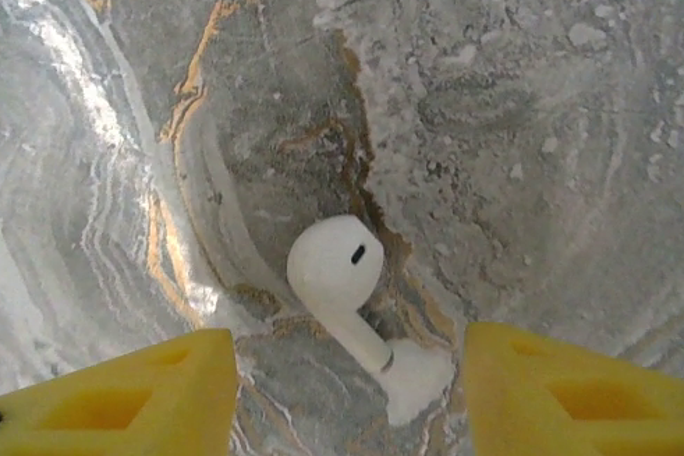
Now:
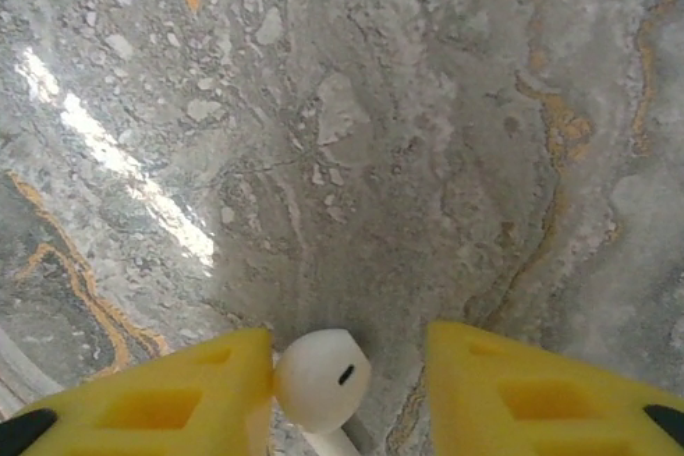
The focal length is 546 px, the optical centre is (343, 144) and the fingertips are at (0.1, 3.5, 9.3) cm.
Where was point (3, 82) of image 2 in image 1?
out of view
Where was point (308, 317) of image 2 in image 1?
[571, 261]
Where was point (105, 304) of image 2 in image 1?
[369, 199]
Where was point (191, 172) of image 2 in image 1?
[538, 92]
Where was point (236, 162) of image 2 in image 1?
[588, 96]
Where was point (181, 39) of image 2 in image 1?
out of view
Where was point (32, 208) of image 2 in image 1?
[345, 79]
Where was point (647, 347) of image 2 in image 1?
out of view
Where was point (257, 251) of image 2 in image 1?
[558, 187]
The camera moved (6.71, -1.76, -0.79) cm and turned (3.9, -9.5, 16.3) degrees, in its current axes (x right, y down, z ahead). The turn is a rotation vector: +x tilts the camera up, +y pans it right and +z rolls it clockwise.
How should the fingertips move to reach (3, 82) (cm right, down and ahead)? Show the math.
In image 1: out of view, so can't triangulate
Depth ≈ 8.8 cm
Right of the camera = (x − centre x) × depth / focal length = (3 − 343) × 8.8 / 546 = -5.5 cm
Down from the camera = (y − centre y) × depth / focal length = (82 − 144) × 8.8 / 546 = -1.0 cm
From the fingertips = (right, down, depth) − fingertips = (-5.5, -1.0, 8.8) − (0.1, 3.5, 9.3) = (-5.6, -4.5, -0.5) cm
Between the fingers? no
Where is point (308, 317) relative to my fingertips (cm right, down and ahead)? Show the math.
In image 1: (571, 261)
Lens distortion: small
Corrected for the turn = (571, 261) rotated by (-3.9, 9.5, -16.3) degrees = (722, 223)
Parallax in x = 722 − 308 = 414 px
Pixels from centre = 722 − 343 = 379 px
Depth = (focal length × move right − pixels from centre × move ahead) / parallax = (546 × 6.71 − 379 × (-0.79)) / 414 = (3663.66 − (-299.41)) / 414 = 3963.07 / 414 = 9.6 cm
Right of the camera = (x − centre x) × depth / focal length = (308 − 343) × 9.6 / 546 = -0.6 cm
Down from the camera = (y − centre y) × depth / focal length = (317 − 144) × 9.6 / 546 = 3.0 cm
From the fingertips = (right, down, depth) − fingertips = (-0.6, 3.0, 9.6) − (0.1, 3.5, 9.3) = (-0.7, -0.5, 0.3) cm
Between the fingers? yes
